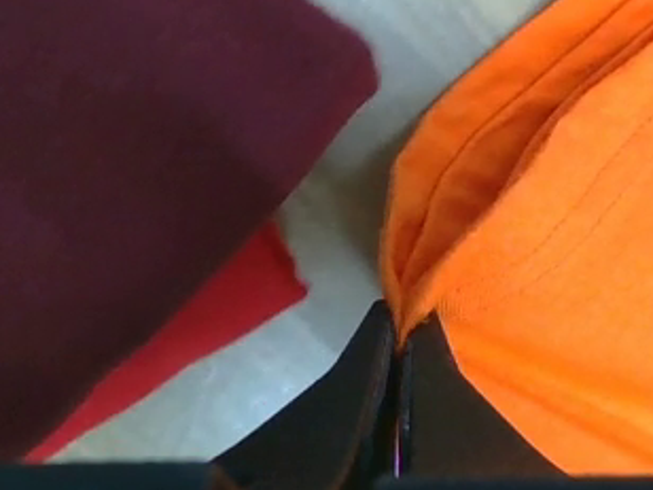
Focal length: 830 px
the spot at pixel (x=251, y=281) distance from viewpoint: 16.2 centimetres
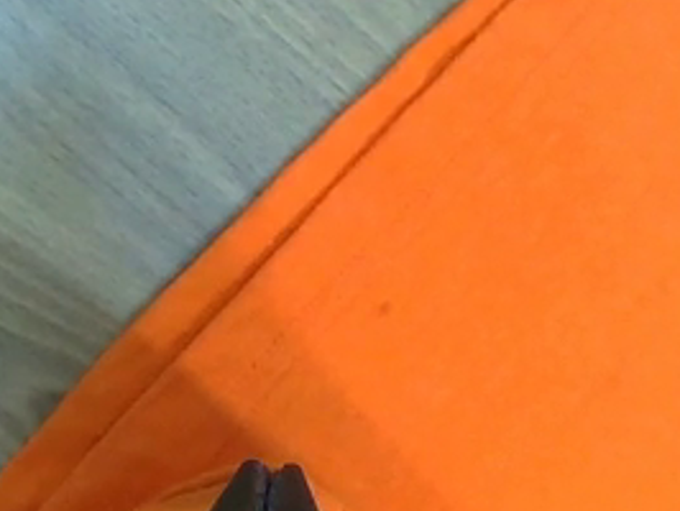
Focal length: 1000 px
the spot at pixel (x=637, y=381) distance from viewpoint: 24.7 centimetres
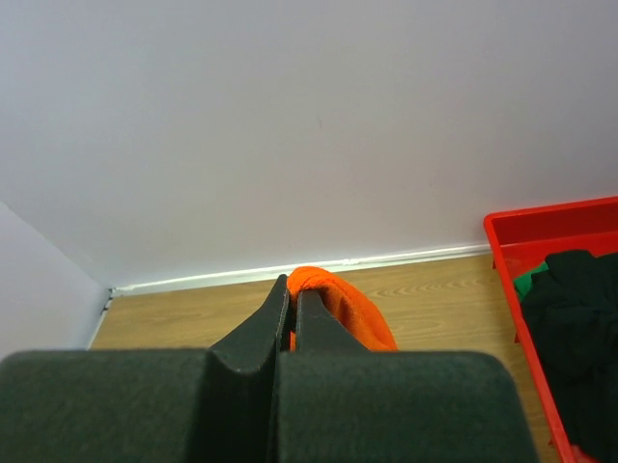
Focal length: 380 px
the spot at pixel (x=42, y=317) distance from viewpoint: 78.7 centimetres
